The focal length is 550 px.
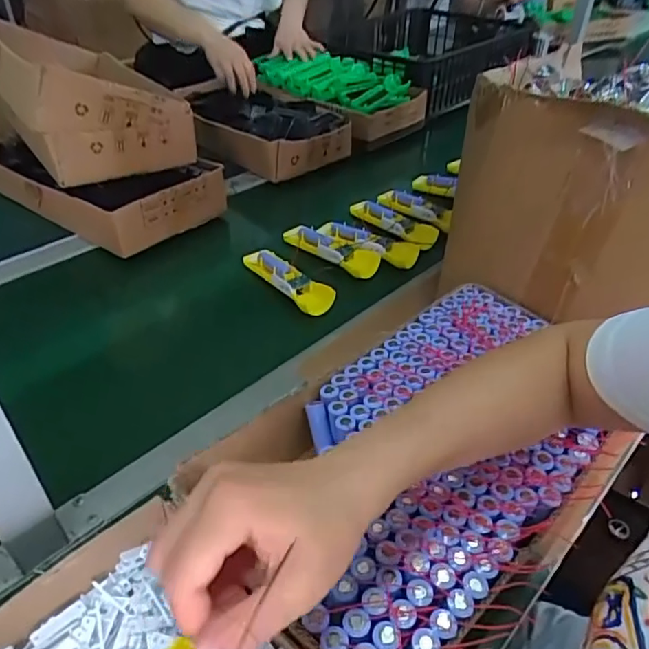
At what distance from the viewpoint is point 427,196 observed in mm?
881

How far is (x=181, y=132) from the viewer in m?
0.76

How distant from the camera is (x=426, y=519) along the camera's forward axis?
1.345ft

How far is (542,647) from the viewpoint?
1.674 ft

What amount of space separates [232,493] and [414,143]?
3.084ft

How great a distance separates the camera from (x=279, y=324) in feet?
2.94

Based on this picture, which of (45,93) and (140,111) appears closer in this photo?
(45,93)

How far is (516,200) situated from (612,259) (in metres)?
0.11

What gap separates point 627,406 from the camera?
0.35 meters

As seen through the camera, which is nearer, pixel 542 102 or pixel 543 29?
pixel 542 102

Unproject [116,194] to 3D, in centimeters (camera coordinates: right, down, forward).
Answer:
(-29.5, -18.4, 77.3)

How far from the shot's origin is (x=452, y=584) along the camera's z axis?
0.37 meters

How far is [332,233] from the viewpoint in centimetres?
80.3

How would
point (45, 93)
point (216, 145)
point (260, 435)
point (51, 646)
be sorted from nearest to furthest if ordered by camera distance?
1. point (51, 646)
2. point (260, 435)
3. point (45, 93)
4. point (216, 145)

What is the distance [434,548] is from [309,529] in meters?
0.16

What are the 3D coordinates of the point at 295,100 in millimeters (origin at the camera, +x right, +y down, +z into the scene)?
(-52, -403, 979)

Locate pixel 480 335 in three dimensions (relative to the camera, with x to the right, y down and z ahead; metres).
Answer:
(0.161, 0.011, 0.560)

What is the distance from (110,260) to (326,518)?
0.61 meters

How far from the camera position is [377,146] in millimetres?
1018

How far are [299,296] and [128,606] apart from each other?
0.40 m

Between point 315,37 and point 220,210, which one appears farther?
point 315,37

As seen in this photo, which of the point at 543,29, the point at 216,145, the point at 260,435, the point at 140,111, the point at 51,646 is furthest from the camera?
the point at 543,29

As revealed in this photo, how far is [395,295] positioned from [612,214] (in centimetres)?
27.8
